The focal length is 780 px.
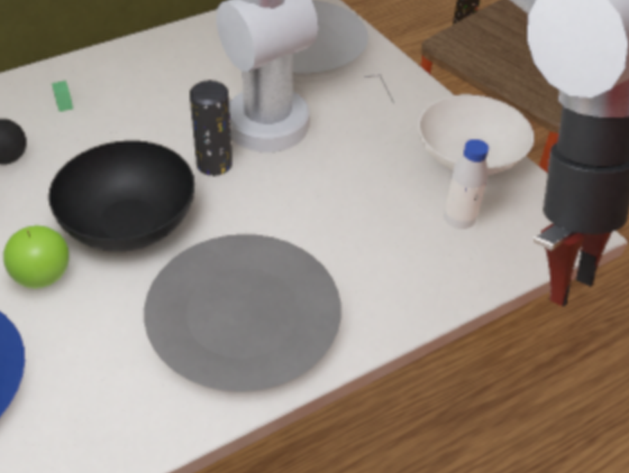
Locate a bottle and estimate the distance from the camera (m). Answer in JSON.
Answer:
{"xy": [467, 185], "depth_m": 0.996}

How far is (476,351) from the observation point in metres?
1.87

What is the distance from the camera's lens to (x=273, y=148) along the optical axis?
1138mm

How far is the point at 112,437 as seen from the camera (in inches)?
32.46

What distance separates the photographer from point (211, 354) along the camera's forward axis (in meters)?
0.90

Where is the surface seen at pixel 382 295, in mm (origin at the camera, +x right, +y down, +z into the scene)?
(84, 72, 972)

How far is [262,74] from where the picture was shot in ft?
3.52

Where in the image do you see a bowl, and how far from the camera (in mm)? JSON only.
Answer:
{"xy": [474, 121], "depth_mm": 1185}

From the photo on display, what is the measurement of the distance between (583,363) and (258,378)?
3.971 feet

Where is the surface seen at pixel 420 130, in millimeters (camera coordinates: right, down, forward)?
(150, -150, 1119)

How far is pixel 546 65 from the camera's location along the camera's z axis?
0.67 metres

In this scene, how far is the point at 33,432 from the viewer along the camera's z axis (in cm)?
82.5

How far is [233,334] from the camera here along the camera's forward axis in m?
0.92
